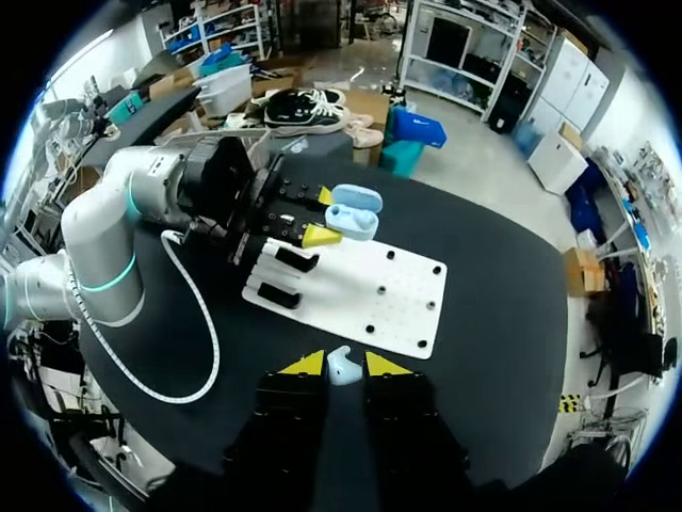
Tell me the distance from the viewpoint to the glossy pale-blue case located at (352, 222). Measure in centimetres. Return JSON.
Answer:
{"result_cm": 20.5}
Where along the depth axis is the white stand plate located at (394, 298), counting from the camera (centimetres)? Return JSON.
Answer:
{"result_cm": 32.8}
Okay, the point at (465, 363) versus the point at (341, 224): which one's closer to the camera? Return JSON.
Answer:
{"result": "point at (341, 224)"}
The point at (459, 330) vs the point at (248, 218), which is nearer the lens? Return JSON.
Answer:
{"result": "point at (248, 218)"}
From this vantage point, how far off is the point at (167, 382) (centimetres)? Return JSON.
Answer:
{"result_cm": 25.7}
please estimate depth for the point at (391, 106)
Measure in centimetres. Return JSON.
Answer:
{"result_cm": 120.9}
